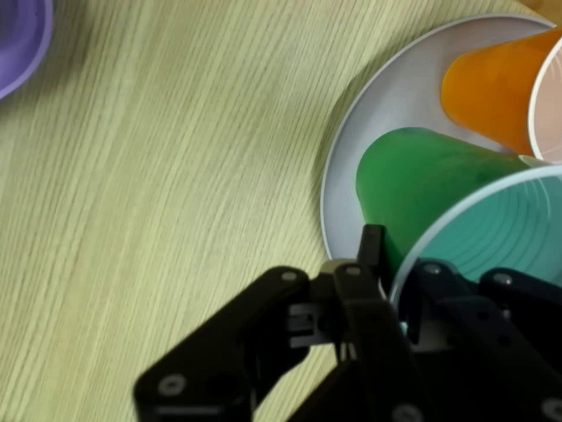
Need depth of the spot at pixel <360, 289> from the camera. Tell me briefly. 11.5 centimeters from the camera.
Need depth of the spot at pixel <123, 164> from the camera. Tell me briefly. 30.7 centimeters from the camera.
Need depth of the spot at pixel <289, 239> from the camera. Tell me briefly. 34.6 centimeters from the camera.
Need depth of the spot at pixel <154, 25> from the camera. Tell me briefly. 28.1 centimeters from the camera.
Need depth of the spot at pixel <232, 155> from the camera. Tell me briefly. 31.7 centimeters from the camera.
